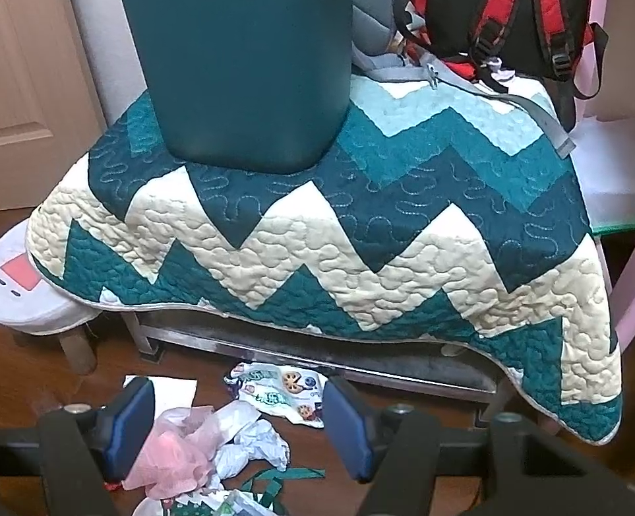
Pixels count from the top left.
camera to the surface at 397,498 distance pls
A: 162 mm
B: 103 mm
C: 41 mm
D: 65 mm
Answer: D: 65 mm
For this image, is the camera closer to the surface at 401,435 or not, when compared with the surface at 62,0?
A: No
B: Yes
Answer: B: Yes
closer one? the surface at 227,466 / the surface at 527,371
A: the surface at 227,466
B: the surface at 527,371
Answer: B: the surface at 527,371
